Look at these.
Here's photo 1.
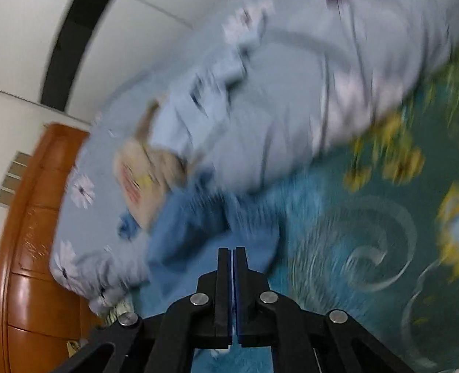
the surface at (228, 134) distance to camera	30 cm
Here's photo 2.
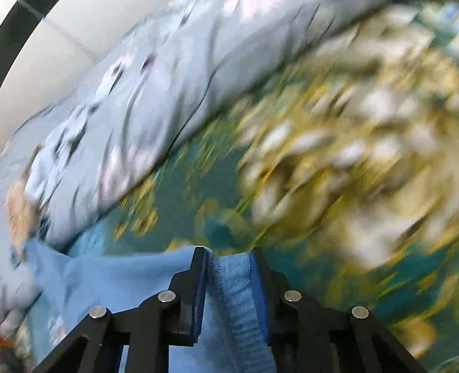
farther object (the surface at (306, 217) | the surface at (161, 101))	the surface at (161, 101)
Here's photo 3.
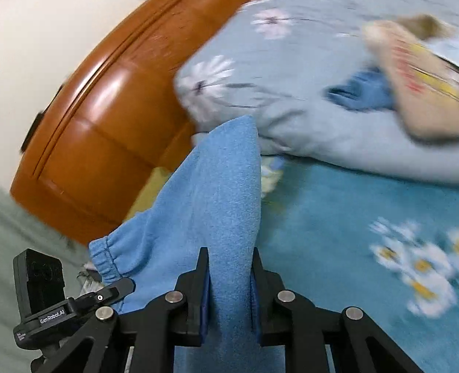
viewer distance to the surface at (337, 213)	36 cm
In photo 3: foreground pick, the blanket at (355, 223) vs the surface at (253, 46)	the blanket at (355, 223)
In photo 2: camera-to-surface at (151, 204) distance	25 cm
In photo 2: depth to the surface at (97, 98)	47 cm
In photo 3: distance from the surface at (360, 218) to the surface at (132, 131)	75 cm
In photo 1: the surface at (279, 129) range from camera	25 cm
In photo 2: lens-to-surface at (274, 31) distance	20 cm
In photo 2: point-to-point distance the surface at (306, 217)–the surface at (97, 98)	56 cm
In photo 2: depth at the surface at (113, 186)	27 cm
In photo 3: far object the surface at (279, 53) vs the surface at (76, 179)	the surface at (76, 179)
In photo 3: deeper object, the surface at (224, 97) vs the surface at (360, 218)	the surface at (224, 97)
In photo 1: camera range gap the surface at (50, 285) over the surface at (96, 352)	66 cm
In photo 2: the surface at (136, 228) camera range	25 cm
